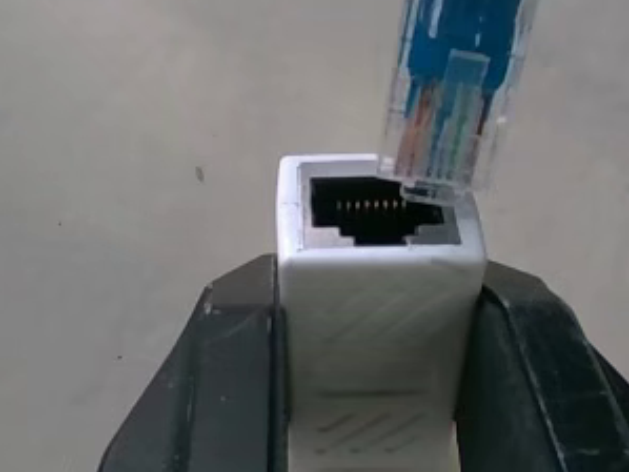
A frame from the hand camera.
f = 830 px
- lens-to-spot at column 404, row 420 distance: 9.3 cm
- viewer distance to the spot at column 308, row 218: 8.5 cm
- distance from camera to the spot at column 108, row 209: 11.3 cm
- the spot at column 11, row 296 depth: 10.6 cm
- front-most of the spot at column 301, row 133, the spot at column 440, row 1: the spot at column 440, row 1
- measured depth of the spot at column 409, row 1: 7.3 cm
